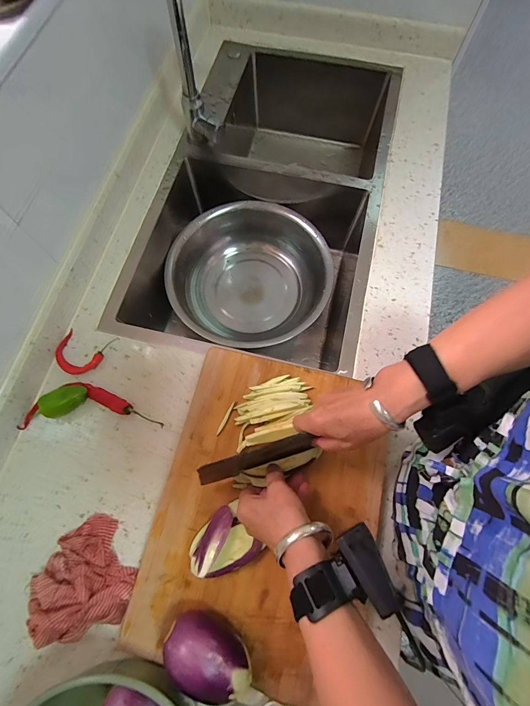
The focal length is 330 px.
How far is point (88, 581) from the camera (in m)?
0.389
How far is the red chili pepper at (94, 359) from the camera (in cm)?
52.7
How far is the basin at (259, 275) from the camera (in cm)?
74.0
